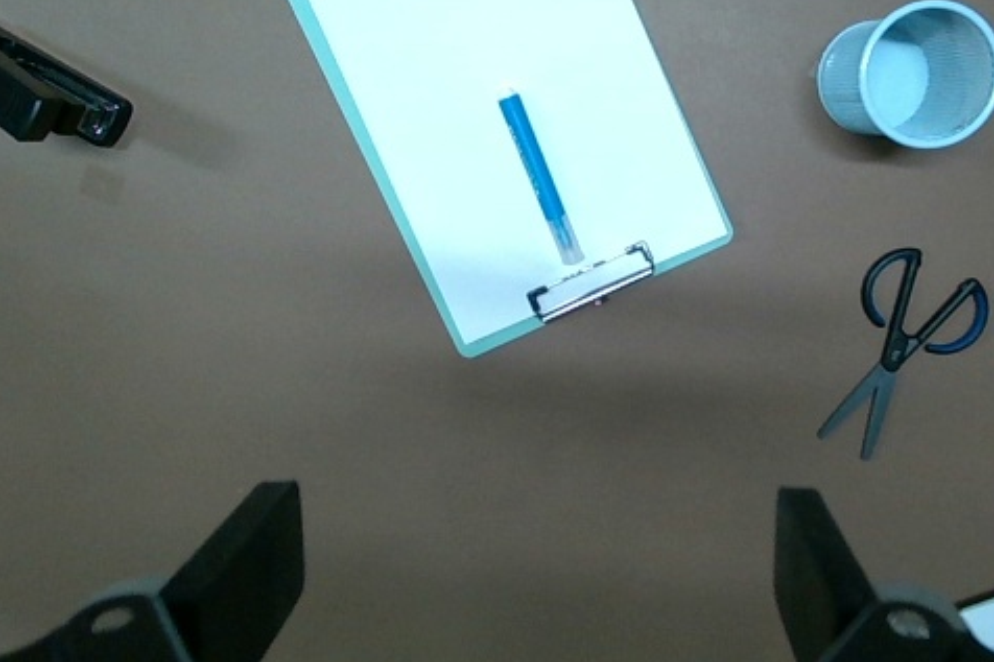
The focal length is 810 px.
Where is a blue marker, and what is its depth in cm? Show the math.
Position in the image: (514, 111)
Opposite edges: (508, 97), (574, 261)
Size in the image = sqrt((574 - 508)^2 + (261 - 97)^2) = 177 px
Real size ≈ 12.8 cm
Depth = focal length * real size / size in the image = 810 * 12.8 / 177 = 58.6 cm
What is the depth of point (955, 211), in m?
0.595
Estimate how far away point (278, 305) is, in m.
0.595
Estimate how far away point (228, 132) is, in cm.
58.1
